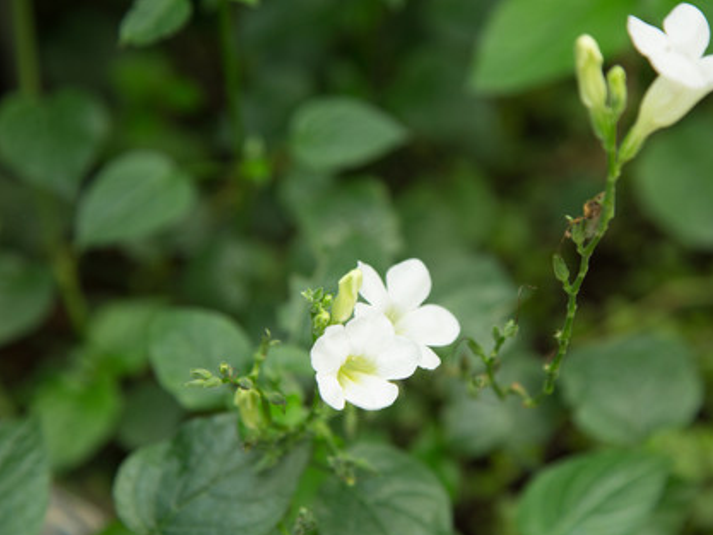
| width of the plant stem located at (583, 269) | 0.3 centimeters |
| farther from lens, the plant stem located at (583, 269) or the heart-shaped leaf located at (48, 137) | The heart-shaped leaf |
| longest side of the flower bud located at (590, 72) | 2.0 centimeters |
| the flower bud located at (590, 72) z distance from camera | 36.2 centimeters |
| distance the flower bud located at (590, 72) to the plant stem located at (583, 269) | 5.4 centimeters |
